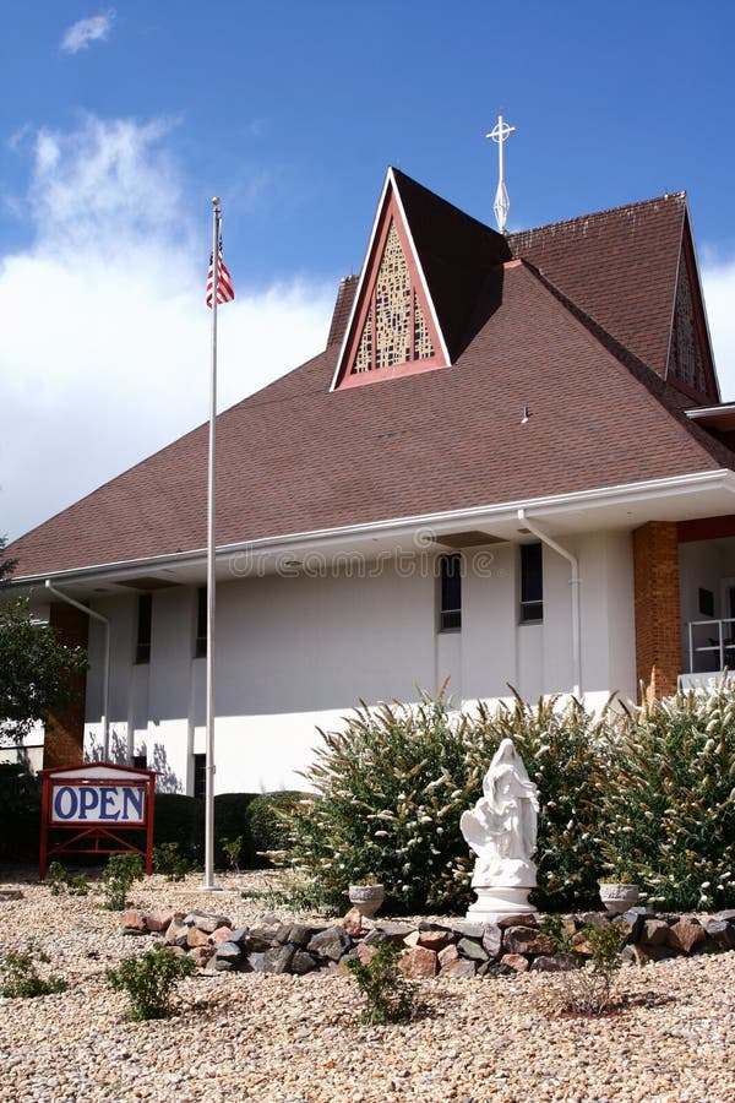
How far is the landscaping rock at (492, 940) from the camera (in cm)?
1046.1
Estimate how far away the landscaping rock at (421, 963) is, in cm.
1044.9
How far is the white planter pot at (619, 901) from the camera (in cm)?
1138.3
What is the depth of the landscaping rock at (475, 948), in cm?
1050.8
